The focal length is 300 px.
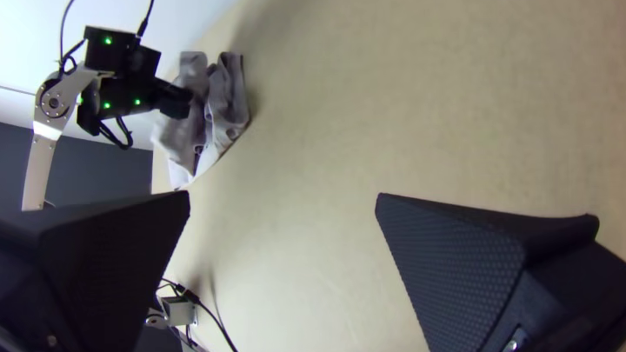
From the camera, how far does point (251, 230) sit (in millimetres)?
458

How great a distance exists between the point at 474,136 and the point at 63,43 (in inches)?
37.09

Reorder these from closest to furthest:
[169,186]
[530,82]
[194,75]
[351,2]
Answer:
[530,82], [351,2], [194,75], [169,186]

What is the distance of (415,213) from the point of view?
0.085m

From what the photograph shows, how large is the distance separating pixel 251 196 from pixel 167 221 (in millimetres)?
380

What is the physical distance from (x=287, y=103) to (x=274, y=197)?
136 millimetres

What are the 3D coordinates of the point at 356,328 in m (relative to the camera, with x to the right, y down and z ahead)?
(0.053, 0.179, 0.313)

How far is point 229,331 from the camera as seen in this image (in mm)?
491

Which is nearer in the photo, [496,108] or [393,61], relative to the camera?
[496,108]

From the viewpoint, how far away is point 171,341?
5.158 ft

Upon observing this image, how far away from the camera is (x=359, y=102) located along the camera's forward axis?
33.1 centimetres

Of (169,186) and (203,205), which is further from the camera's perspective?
(169,186)

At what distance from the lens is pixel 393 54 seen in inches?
11.77

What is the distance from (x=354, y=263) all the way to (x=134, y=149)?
1.787 metres

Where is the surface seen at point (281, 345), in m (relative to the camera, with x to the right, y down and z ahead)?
(-0.040, 0.258, 0.395)

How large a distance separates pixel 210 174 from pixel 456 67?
0.470 m

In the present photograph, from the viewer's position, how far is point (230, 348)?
0.487 m

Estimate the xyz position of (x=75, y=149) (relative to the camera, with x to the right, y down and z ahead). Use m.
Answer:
(-1.439, -0.094, 1.399)

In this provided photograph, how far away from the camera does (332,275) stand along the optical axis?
1.129 ft

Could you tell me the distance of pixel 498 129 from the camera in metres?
0.224

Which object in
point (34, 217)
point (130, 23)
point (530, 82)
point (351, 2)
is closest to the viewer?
point (34, 217)

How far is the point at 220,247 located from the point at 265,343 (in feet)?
0.646
